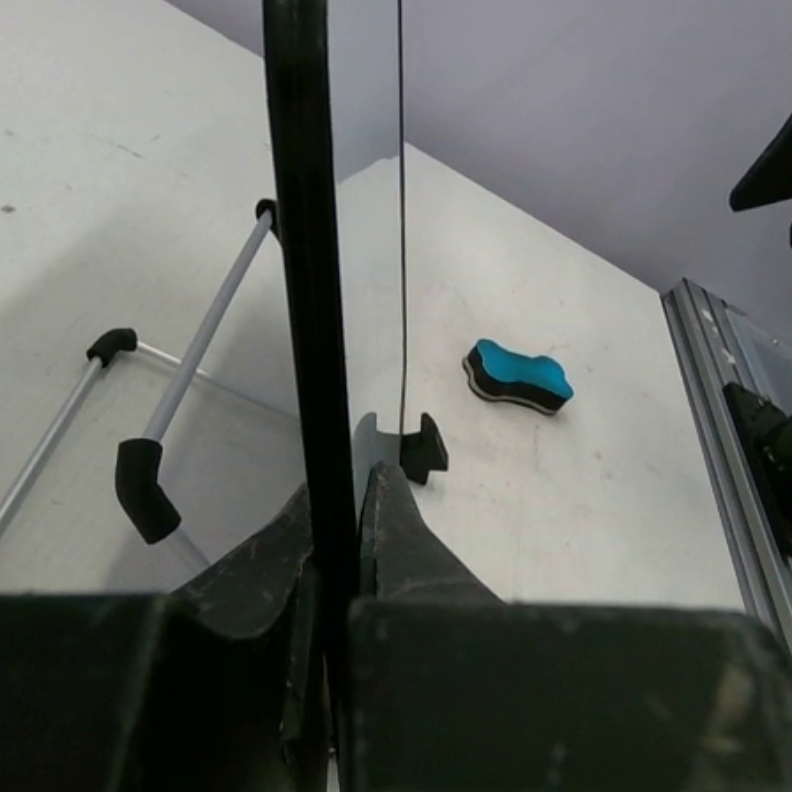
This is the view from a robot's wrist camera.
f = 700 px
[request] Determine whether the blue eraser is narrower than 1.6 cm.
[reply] Nope
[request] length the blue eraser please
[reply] About 7.6 cm
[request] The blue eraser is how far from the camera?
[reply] About 43.1 cm
